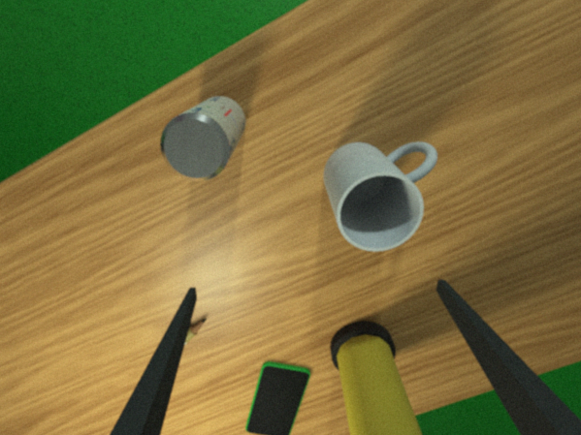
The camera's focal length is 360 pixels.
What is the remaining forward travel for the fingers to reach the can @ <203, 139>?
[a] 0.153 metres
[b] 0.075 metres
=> [a] 0.153 metres
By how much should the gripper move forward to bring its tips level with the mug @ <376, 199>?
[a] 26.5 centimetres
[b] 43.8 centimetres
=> [a] 26.5 centimetres
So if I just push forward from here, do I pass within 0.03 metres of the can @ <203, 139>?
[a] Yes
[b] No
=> [b] No
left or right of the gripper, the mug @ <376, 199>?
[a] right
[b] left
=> [a] right
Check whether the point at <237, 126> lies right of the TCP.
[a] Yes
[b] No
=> [b] No
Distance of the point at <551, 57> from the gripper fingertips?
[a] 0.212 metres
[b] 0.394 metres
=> [b] 0.394 metres
